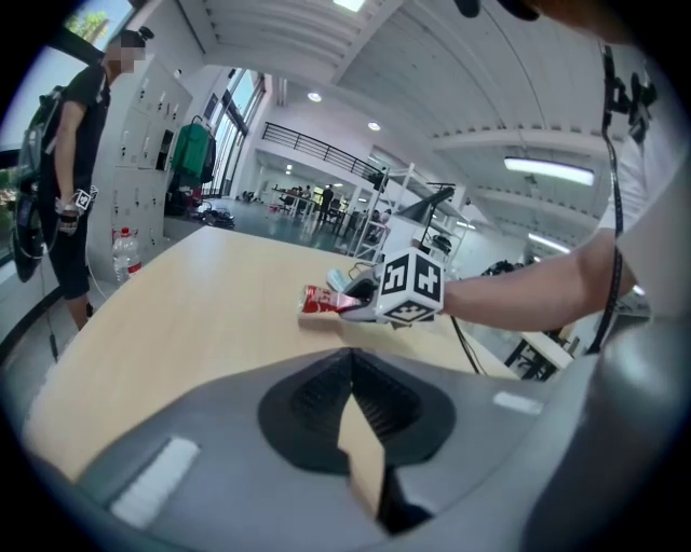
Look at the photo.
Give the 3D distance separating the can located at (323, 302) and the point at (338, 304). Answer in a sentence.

The distance is about 1.2 inches.

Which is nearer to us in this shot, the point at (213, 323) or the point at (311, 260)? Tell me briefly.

Closer: the point at (213, 323)

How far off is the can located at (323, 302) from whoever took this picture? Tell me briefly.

About 12.2 inches.

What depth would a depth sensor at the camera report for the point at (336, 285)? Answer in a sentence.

It's roughly 19.1 inches from the lens.

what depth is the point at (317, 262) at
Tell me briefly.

Close to 27.0 inches.

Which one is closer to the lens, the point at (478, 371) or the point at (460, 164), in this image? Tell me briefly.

Should be the point at (478, 371).

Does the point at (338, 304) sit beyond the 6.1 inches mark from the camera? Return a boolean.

true

